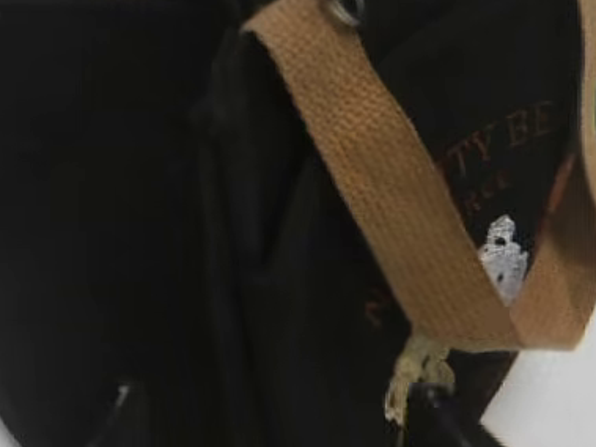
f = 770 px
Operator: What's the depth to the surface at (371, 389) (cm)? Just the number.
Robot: 22.8
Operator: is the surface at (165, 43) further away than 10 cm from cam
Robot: yes
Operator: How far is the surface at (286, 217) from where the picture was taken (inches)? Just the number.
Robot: 6.6
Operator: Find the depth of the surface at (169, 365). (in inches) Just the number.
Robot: 7.7
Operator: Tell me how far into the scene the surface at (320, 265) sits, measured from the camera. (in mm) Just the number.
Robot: 187
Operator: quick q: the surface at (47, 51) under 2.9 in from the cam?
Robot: no
